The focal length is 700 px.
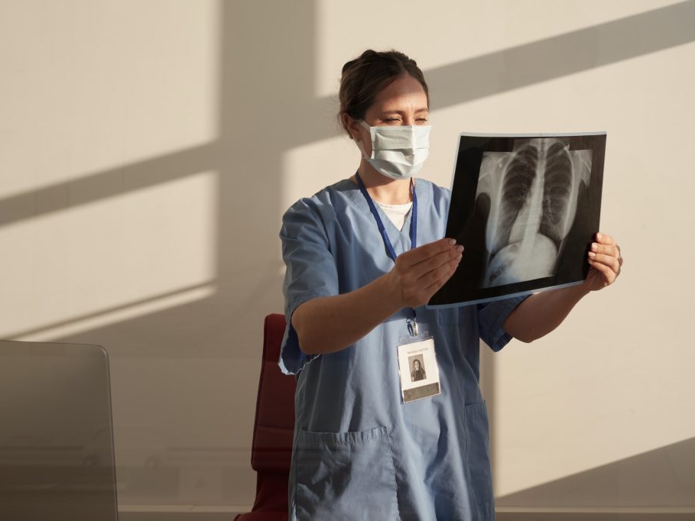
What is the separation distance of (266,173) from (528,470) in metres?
1.26

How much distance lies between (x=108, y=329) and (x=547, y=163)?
140 centimetres

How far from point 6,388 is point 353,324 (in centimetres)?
98

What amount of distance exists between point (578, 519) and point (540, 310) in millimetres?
1294

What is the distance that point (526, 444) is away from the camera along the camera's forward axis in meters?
2.25

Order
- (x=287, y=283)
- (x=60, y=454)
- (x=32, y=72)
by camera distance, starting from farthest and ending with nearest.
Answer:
(x=32, y=72) → (x=60, y=454) → (x=287, y=283)

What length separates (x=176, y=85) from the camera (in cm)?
202

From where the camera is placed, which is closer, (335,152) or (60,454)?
(60,454)

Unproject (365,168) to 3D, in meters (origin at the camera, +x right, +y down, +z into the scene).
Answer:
(0.03, -0.18, 1.34)

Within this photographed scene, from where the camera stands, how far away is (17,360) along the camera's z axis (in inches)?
63.1

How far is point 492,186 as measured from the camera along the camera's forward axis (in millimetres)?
1151

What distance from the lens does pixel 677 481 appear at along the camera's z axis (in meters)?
2.30

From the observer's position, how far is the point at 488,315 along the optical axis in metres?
1.33

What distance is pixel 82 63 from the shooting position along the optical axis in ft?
6.55

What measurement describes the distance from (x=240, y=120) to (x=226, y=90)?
9 cm

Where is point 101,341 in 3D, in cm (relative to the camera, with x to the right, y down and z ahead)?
(-73, 24, 209)

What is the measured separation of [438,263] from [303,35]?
1.24m

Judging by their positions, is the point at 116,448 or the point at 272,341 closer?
the point at 272,341

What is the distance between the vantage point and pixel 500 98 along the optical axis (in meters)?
2.12

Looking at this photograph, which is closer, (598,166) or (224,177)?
(598,166)

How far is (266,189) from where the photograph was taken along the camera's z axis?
2.08m

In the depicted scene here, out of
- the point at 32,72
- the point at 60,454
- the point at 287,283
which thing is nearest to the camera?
the point at 287,283

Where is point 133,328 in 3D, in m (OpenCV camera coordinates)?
(-0.63, 0.20, 2.08)
